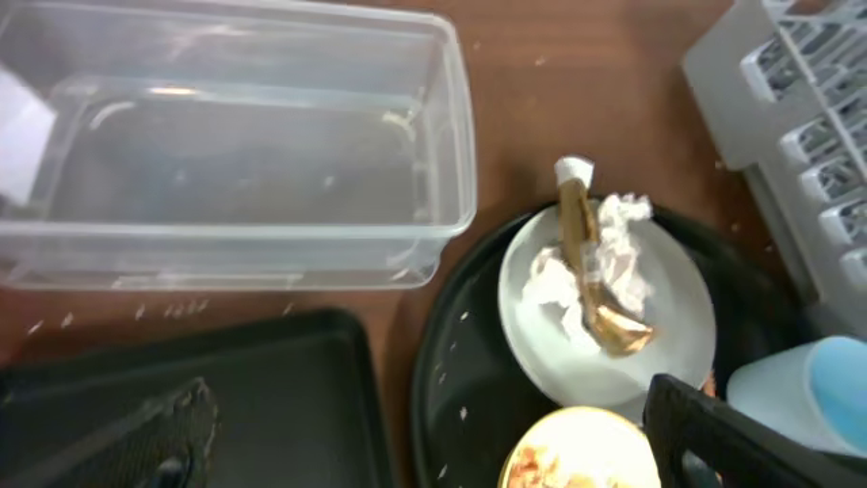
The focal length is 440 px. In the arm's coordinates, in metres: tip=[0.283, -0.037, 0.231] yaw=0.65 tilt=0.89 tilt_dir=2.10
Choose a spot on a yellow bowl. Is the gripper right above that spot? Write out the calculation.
Yellow bowl: pixel (598, 441)
Going straight down, the gripper lands at: (382, 428)
Error right in the picture ≈ 0.145 m
Error up in the picture ≈ -0.007 m
Picture right, in the arm's axes = (cos(yaw), sin(yaw)) = (cos(0.65), sin(0.65)) = (0.796, 0.605)
Picture up, in the arm's axes = (-sin(yaw), cos(yaw)) = (-0.605, 0.796)
Move = error right * picture right + error up * picture up = 0.145 * (0.796, 0.605) + (-0.007) * (-0.605, 0.796) = (0.120, 0.082) m
Goal = tip + move = (0.283, -0.037) + (0.120, 0.082) = (0.403, 0.045) m
Length of the move = sqrt(0.120^2 + 0.082^2) = 0.145 m
Lined up (within 0.02 m)? 0.145 >= 0.02, so no
